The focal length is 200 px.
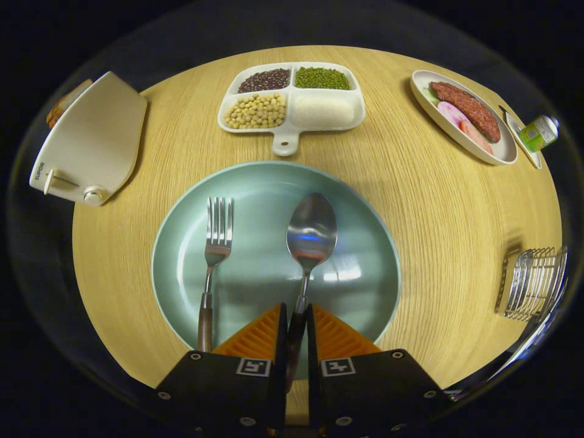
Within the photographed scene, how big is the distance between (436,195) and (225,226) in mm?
205

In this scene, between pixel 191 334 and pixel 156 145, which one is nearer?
pixel 191 334

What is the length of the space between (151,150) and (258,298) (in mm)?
249

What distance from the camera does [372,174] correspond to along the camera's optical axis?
0.173 metres

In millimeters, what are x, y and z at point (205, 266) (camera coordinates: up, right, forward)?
(-48, -77, 160)

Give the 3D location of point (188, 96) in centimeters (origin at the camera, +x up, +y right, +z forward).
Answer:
(22.2, -16.3, 22.2)

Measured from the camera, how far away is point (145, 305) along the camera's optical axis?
0.534 feet

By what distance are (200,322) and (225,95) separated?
0.904 ft

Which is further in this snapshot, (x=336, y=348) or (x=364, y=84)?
(x=364, y=84)

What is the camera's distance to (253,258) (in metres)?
0.160

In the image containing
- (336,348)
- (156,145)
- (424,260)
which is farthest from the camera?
(156,145)

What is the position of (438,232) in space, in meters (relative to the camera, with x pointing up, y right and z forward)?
(-0.014, 0.144, 0.158)

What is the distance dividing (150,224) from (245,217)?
0.118 m

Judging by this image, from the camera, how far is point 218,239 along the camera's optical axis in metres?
0.162

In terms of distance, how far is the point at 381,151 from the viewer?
6.89 inches

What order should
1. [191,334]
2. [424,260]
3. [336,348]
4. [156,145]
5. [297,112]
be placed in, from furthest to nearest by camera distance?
1. [156,145]
2. [297,112]
3. [424,260]
4. [191,334]
5. [336,348]

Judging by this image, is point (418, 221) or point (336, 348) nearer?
point (336, 348)

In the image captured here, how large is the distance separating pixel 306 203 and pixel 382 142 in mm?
115

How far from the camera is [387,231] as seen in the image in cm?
13.3

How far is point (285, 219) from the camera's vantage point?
0.535 ft

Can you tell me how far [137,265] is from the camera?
0.172 metres

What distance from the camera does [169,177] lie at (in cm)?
19.1

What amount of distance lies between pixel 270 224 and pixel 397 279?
11.3 centimetres
